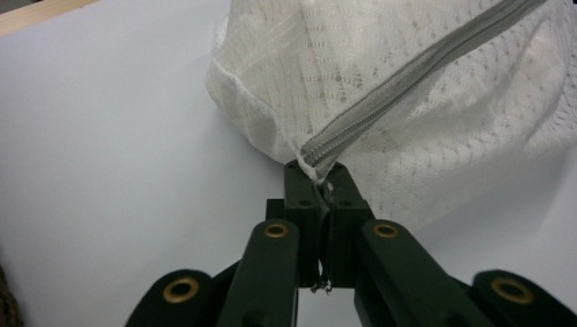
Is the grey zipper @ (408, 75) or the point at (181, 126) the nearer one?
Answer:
The grey zipper @ (408, 75)
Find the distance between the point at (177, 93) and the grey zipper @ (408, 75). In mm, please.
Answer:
About 196 mm
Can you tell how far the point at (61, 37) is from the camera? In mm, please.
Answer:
About 282 mm
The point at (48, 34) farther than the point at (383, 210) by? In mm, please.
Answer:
About 146 mm
